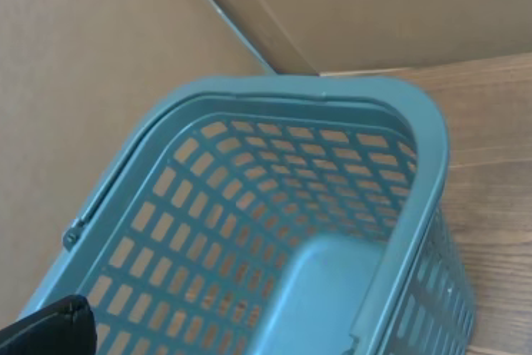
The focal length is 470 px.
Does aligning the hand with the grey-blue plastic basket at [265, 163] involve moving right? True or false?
False

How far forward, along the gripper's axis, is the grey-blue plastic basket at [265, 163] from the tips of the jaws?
35.3 cm more.

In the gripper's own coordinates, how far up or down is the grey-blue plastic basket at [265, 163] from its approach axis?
Move 14.3 cm down.

